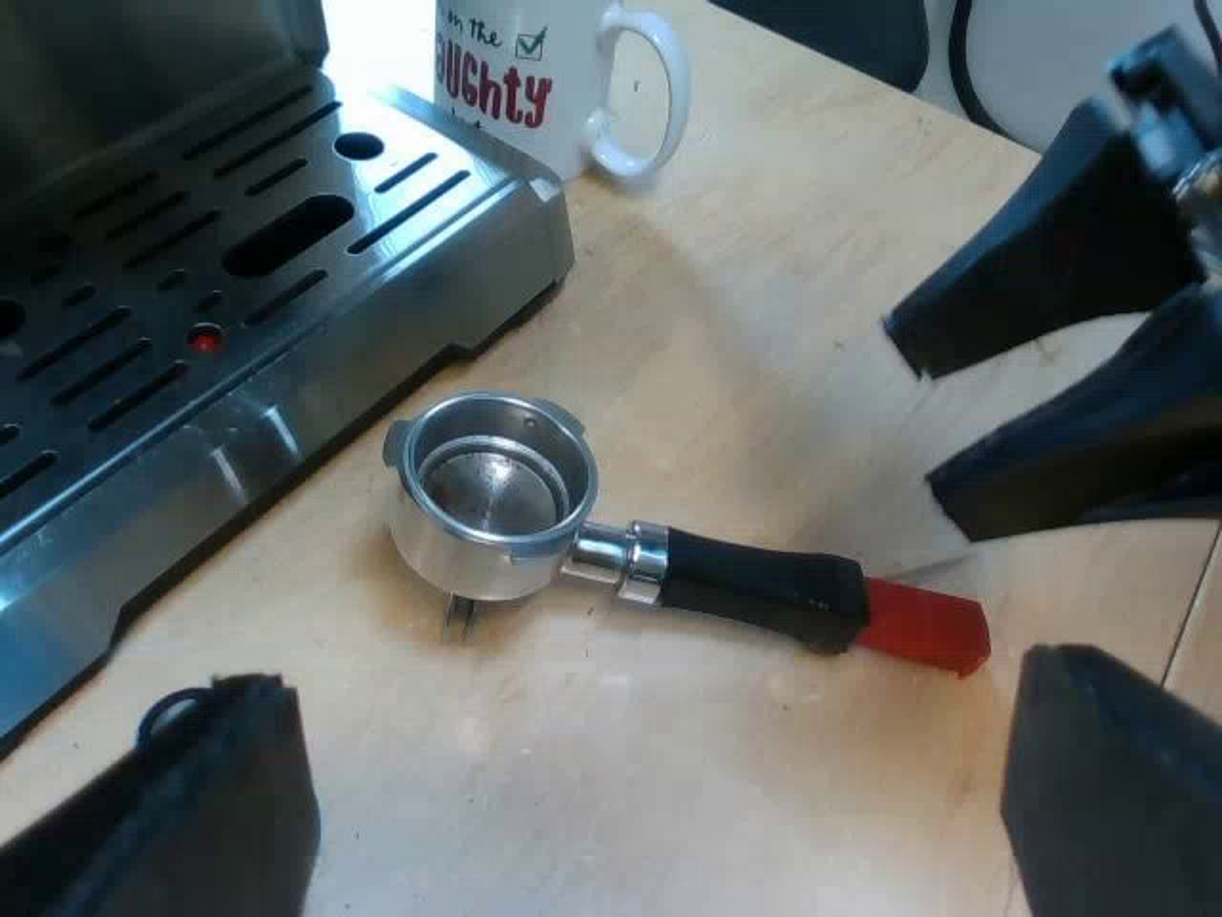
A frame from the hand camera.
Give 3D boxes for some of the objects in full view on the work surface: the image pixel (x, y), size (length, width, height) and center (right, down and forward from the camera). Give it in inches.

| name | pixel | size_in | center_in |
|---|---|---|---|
| metal portafilter | [497, 493] | [7.8, 2.3, 2.7] | [1.2, 1.2, 14.7] |

